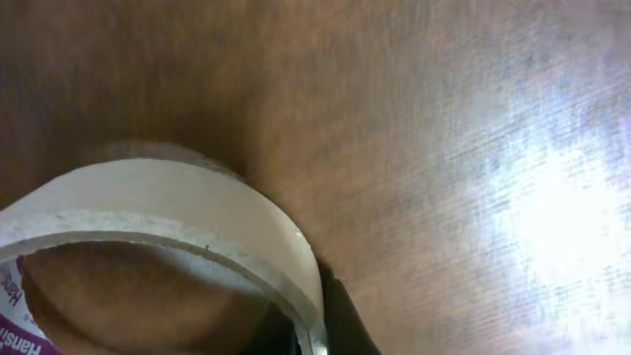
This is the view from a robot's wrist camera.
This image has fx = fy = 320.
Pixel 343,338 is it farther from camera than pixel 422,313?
No.

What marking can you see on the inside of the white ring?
There is a purple and white label with printed lettering on the inside.

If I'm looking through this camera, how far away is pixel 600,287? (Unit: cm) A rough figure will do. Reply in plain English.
Somewhere near 10 centimeters.

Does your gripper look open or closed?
Mostly closed, with its dark tips close together

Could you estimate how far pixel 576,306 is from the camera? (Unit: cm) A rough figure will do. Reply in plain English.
Approximately 10 centimeters.

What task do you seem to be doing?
I seem to be grasping a white ring-shaped roll by its edge, on a brown surface.

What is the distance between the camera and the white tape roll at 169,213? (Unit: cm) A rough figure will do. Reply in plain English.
Looks like 7 centimeters.

